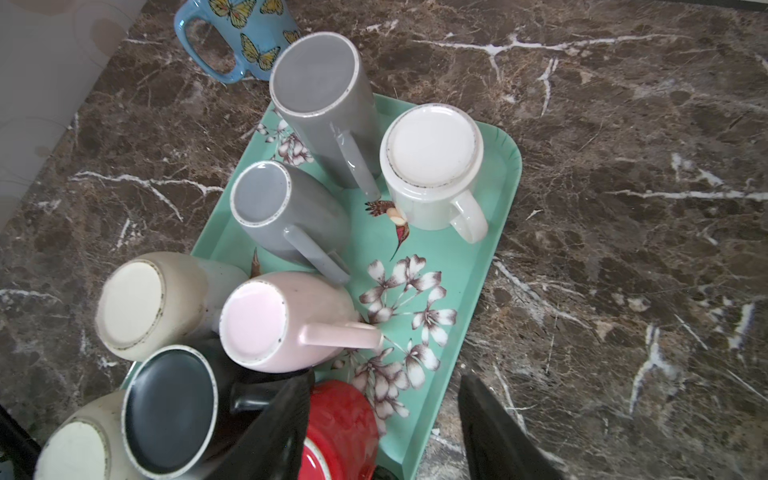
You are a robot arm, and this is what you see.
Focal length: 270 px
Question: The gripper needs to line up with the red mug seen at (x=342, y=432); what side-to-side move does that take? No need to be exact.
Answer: Left: 3cm.

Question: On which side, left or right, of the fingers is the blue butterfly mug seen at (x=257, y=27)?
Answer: Left.

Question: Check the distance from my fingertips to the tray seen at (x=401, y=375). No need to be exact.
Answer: 17cm.

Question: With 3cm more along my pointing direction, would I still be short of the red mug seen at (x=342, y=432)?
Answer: Yes.

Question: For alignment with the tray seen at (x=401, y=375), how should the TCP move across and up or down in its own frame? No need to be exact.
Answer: Right: 2cm, down: 13cm.

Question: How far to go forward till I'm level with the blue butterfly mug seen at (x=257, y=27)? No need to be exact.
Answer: 30cm.

